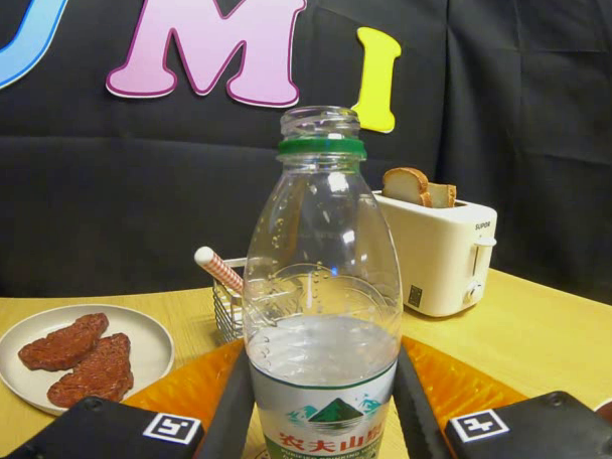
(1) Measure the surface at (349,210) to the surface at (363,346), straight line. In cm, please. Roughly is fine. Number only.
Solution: 5
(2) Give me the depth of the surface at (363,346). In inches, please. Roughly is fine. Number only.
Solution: 4
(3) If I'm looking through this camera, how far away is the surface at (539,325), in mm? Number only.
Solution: 363
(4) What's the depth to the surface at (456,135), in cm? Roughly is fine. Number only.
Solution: 89
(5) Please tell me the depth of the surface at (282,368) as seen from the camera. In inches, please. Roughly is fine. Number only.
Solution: 4
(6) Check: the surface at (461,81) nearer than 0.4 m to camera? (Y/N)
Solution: N
